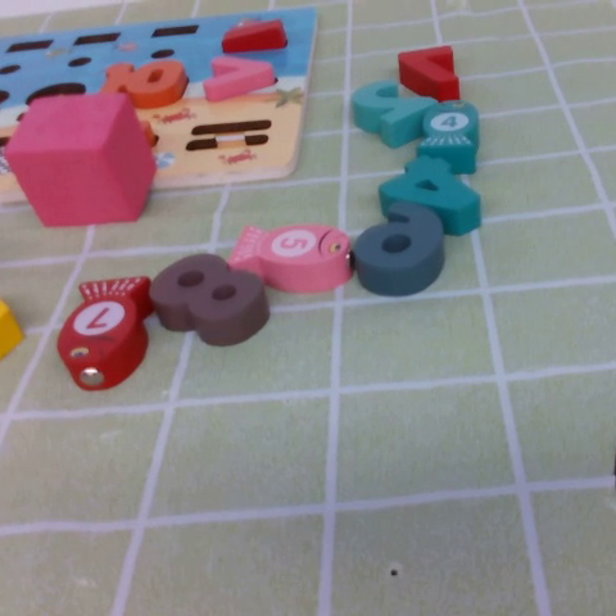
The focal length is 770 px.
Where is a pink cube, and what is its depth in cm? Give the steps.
Pixel: (77, 153)
Endpoints: (10, 164), (152, 154)
Span in pixels = √((152 − 10)² + (164 − 154)²) = 142 px
True span ≈ 3.9 cm
Depth = focal length × true span / span in pixels = 770 × 3.9 / 142 = 21.1 cm
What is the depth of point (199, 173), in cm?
23.7
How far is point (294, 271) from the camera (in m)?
0.195
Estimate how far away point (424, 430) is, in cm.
16.3
